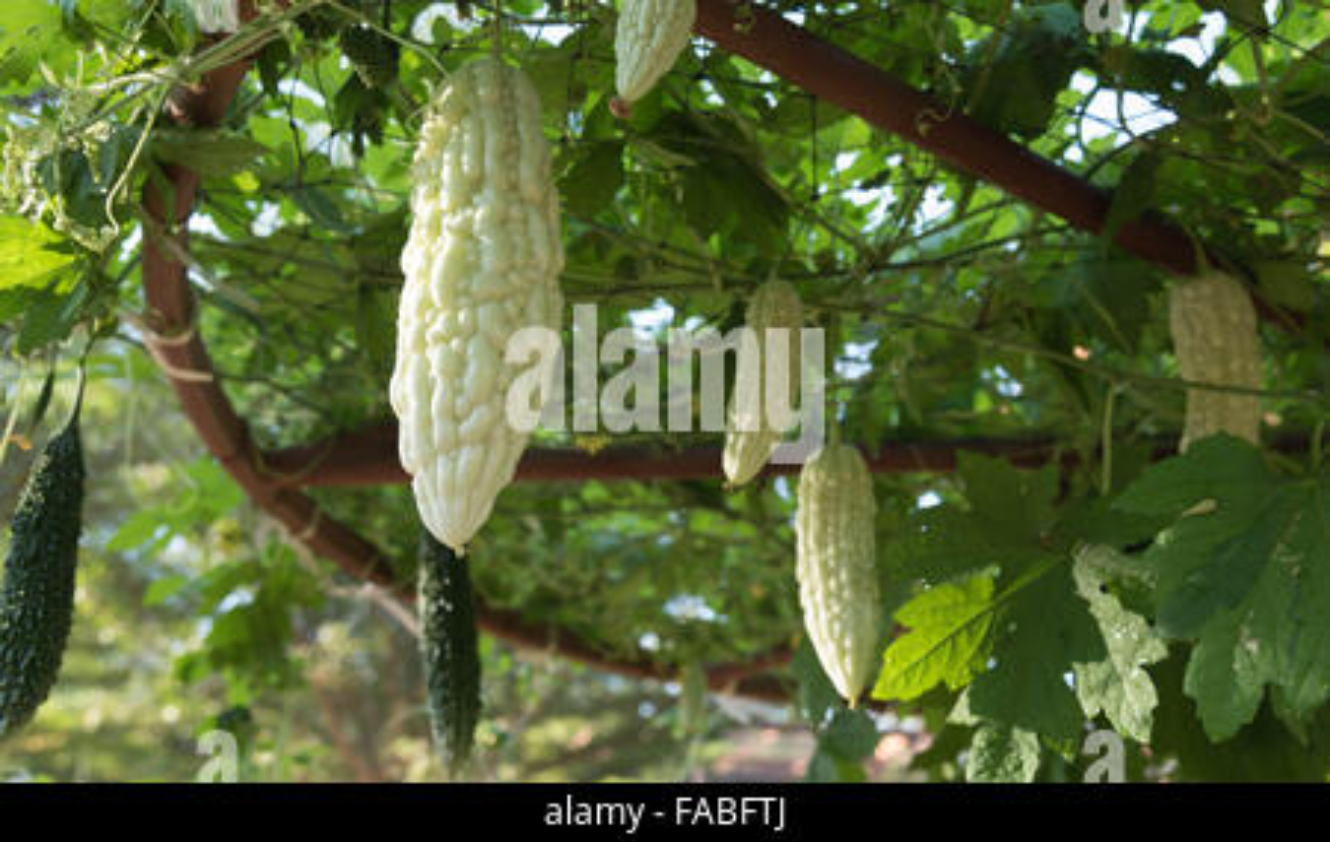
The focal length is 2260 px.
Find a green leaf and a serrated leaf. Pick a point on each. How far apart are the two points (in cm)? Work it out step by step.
Green leaf: at (1121, 657), depth: about 140.7 cm
Serrated leaf: at (1038, 660), depth: about 141.3 cm
Offset in the image plane: about 5.0 cm
Depth offset = 141.3 - 140.7 = 0.6 cm
Straight-line distance = sqrt(offset in the image plane^2 + depth offset^2) = sqrt(5.0^2 + 0.6^2) = 5.0 cm
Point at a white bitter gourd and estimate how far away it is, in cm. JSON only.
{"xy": [474, 291], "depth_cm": 98.7}
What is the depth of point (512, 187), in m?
1.009
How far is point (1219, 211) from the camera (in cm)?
148.4
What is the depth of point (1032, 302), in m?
1.569
